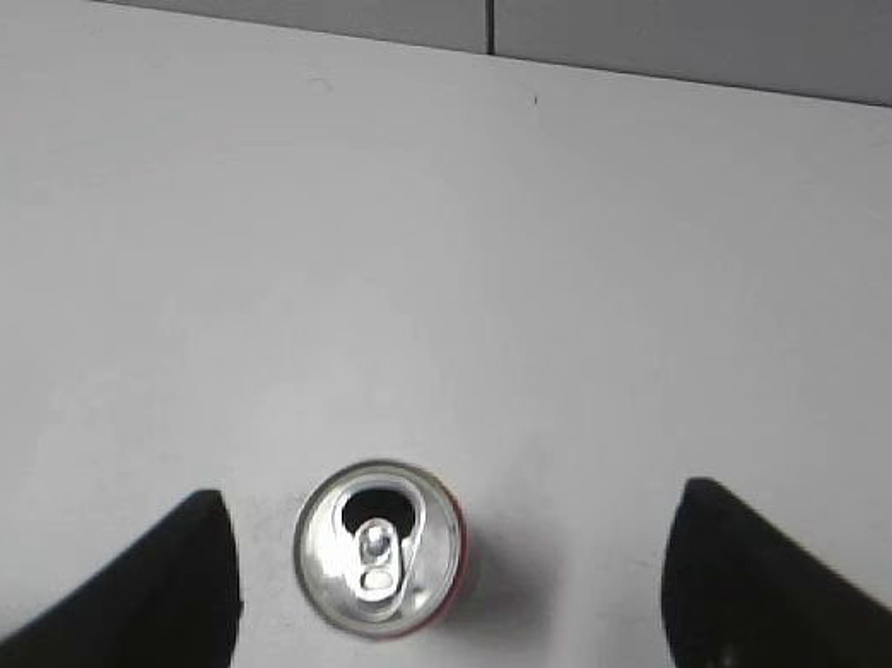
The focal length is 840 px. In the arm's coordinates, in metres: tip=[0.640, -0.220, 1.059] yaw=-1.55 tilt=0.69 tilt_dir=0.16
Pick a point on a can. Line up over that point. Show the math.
Can: at (380, 533)
Where the gripper would land: (512, 582)
Error right in the image ≈ -0.036 m
Error up in the image ≈ 0.013 m
Image right, in the arm's axes = (cos(yaw), sin(yaw)) = (cos(-1.55), sin(-1.55)) = (0.021, -1.000)
Image up, in the arm's axes = (-sin(yaw), cos(yaw)) = (1.000, 0.021)
Move = error right × image right + error up × image up = -0.036 × (0.021, -1.000) + 0.013 × (1.000, 0.021) = (0.012, 0.036) m
Target = tip + move = (0.640, -0.220) + (0.012, 0.036) = (0.652, -0.184) m
Distance to move = √(0.012² + 0.036²) = 0.038 m
Lined up already (within 0.02 m)? 0.038 ≥ 0.02, so no
